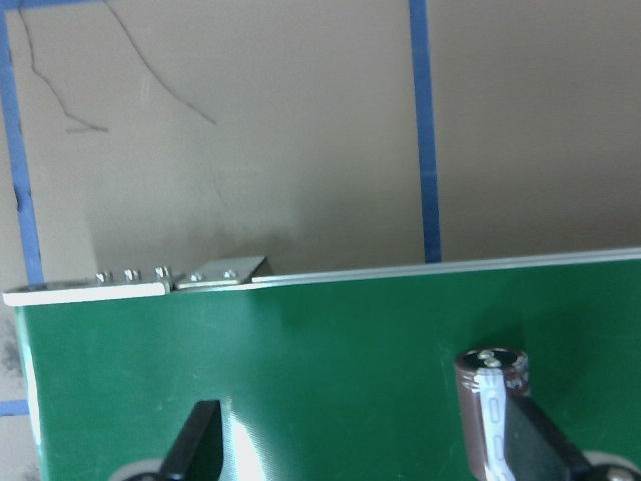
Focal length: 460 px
Is the capacitor at a distance of less than 10 cm from the tips of the gripper fingers?
A: Yes
B: No
=> A
